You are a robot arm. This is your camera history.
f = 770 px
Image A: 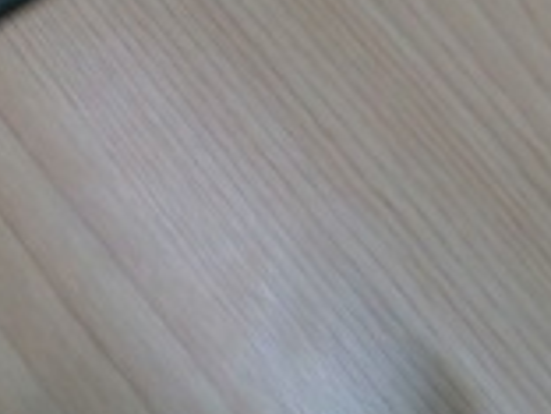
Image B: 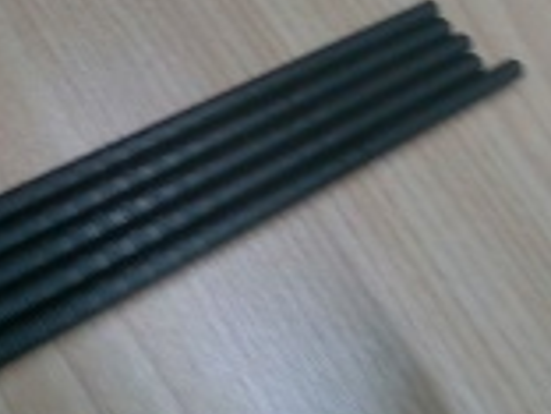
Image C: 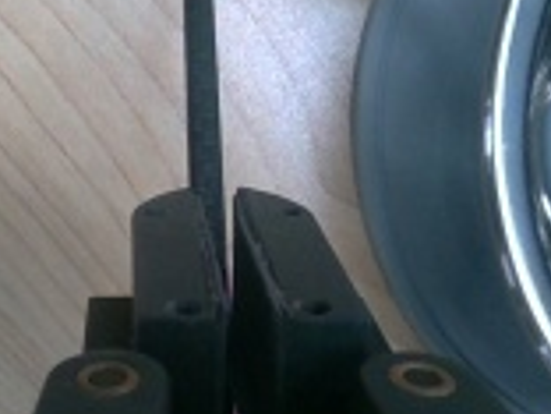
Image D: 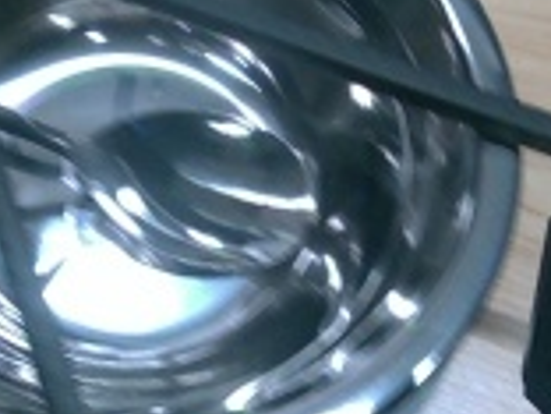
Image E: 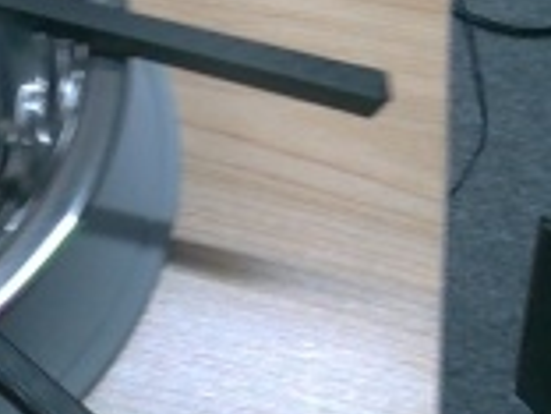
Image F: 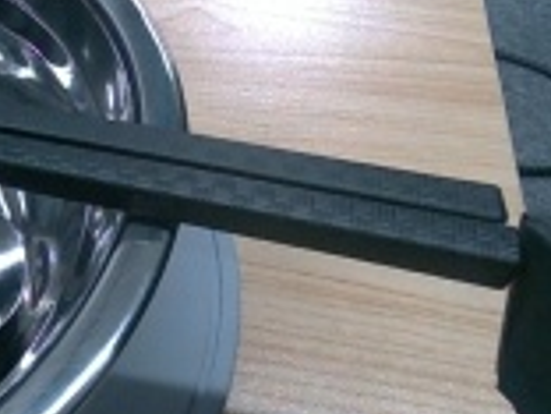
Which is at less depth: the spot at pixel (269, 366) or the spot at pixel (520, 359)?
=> spot at pixel (520, 359)
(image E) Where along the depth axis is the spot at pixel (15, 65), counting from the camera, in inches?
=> 5.7
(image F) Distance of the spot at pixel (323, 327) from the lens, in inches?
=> 6.0
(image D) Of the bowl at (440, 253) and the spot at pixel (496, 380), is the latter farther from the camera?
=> yes
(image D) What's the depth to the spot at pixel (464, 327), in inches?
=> 5.0
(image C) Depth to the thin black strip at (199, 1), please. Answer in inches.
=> 6.6
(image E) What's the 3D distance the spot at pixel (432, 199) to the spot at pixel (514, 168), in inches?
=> 31.9
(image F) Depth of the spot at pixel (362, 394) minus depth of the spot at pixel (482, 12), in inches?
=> -3.0
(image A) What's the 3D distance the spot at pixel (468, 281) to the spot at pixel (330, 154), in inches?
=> 1.3
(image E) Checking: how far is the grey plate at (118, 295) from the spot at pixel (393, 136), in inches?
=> 3.1
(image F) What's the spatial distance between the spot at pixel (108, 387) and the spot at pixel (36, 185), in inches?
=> 2.1
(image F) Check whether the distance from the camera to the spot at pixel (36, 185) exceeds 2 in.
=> yes
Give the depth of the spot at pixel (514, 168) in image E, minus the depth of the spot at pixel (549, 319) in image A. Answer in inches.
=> 32.4
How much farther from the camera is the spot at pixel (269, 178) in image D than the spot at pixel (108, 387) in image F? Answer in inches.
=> 1.3
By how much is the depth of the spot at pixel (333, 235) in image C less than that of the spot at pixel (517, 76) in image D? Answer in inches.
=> 1.4
